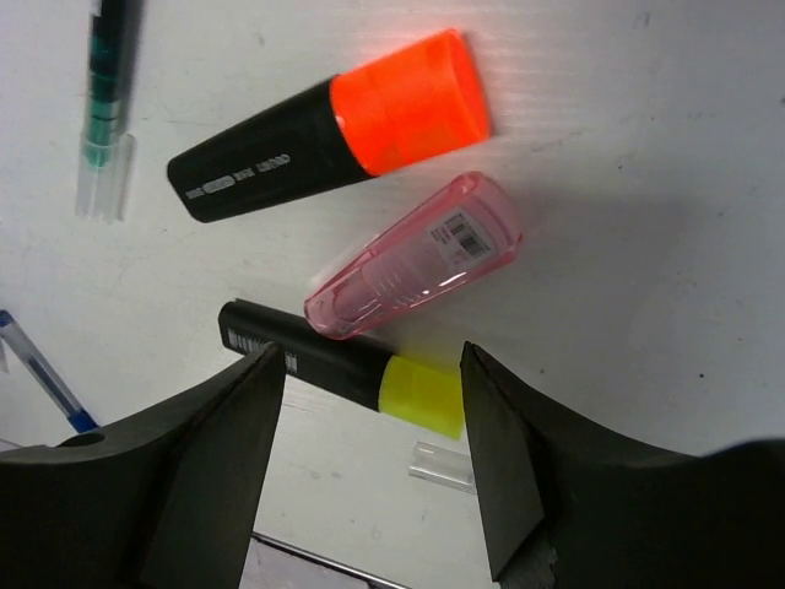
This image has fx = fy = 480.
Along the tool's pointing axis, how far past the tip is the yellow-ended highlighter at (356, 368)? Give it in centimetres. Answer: Around 1.1 cm to go.
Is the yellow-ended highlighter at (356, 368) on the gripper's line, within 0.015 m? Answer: no
